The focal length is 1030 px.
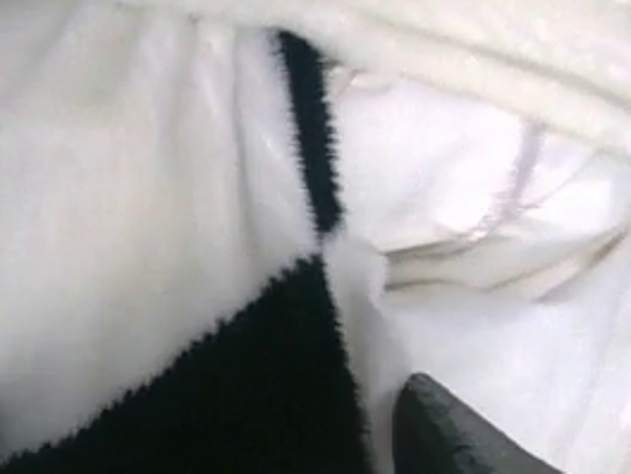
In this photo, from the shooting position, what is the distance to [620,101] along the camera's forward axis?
0.633 ft

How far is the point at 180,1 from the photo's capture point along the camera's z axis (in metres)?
0.15

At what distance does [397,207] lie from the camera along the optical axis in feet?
0.57

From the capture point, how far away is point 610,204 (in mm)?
197

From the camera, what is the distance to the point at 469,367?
0.575 ft

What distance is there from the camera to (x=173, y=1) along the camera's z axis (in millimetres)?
154

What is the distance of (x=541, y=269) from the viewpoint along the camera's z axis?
0.19m

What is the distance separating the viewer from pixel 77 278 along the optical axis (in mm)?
144
